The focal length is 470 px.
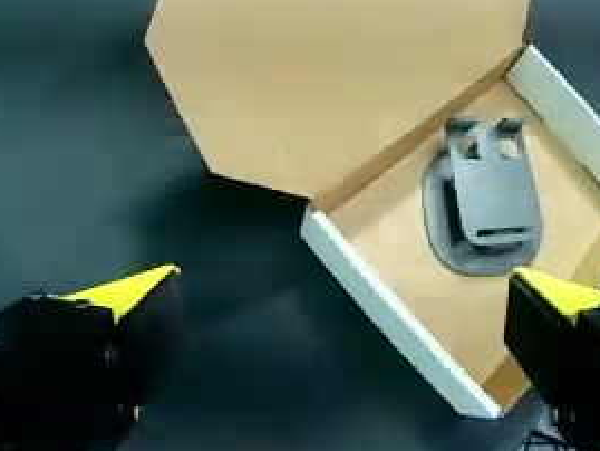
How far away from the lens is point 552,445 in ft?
2.900

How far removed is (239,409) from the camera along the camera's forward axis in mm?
233

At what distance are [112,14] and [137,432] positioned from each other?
257mm

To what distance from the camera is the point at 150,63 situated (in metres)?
0.273

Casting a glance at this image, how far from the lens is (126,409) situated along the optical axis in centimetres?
8.6

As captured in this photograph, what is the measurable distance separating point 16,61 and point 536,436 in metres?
1.101

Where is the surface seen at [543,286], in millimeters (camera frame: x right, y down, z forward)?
(50, 15, 90)

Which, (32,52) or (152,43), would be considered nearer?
(152,43)

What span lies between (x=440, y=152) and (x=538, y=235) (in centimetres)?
8.6

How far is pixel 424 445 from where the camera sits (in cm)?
24.1

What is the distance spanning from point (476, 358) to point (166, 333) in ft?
0.686

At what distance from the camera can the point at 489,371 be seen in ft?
0.840

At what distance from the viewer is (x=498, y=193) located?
0.265 m

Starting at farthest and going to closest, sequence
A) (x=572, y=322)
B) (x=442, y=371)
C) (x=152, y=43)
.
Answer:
1. (x=442, y=371)
2. (x=152, y=43)
3. (x=572, y=322)

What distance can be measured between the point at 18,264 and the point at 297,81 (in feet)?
0.601

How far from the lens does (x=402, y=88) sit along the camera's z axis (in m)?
0.238

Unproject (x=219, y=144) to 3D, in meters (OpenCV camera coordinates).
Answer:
(-0.034, -0.033, 0.195)

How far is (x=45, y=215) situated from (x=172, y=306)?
0.177 metres

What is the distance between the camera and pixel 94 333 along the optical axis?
0.078 m

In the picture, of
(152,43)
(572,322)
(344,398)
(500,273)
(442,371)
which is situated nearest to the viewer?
(572,322)

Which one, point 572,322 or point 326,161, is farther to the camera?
point 326,161

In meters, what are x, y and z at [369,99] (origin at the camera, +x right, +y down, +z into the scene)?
(0.035, -0.063, 0.229)

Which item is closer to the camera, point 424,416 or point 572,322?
point 572,322
